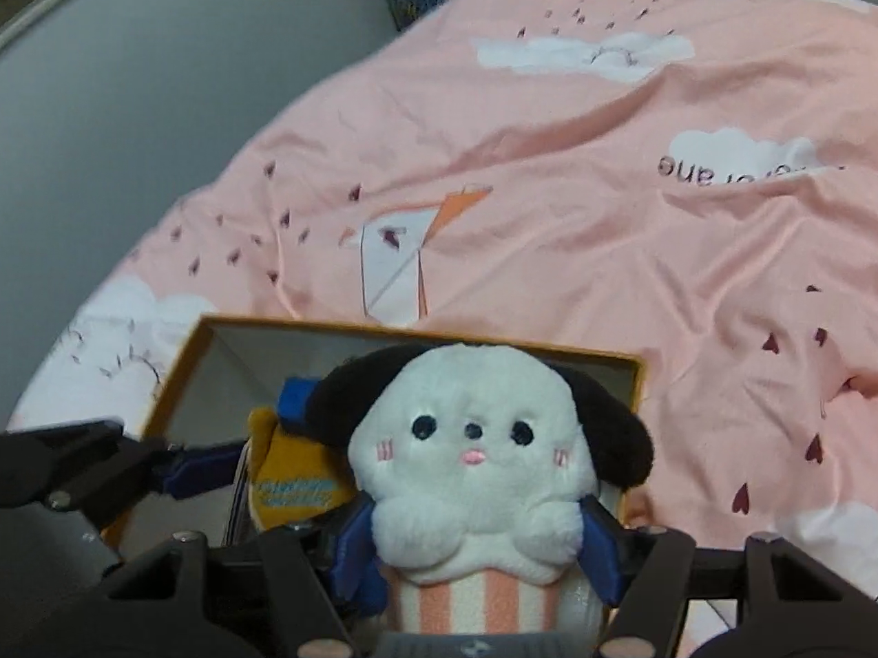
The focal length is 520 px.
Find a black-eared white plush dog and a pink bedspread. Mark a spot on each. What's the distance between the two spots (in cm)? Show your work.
Black-eared white plush dog: at (476, 451), depth ≈ 12.0 cm
Pink bedspread: at (770, 189), depth ≈ 30.5 cm
Difference across the image ≈ 25.9 cm
Depth difference = 30.5 - 12.0 = 18.5 cm
Total distance = sqrt(difference across the image^2 + depth difference^2) = sqrt(25.9^2 + 18.5^2) = 31.8 cm
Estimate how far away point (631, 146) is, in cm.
38.5
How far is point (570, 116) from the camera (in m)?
0.39
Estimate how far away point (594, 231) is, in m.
0.34
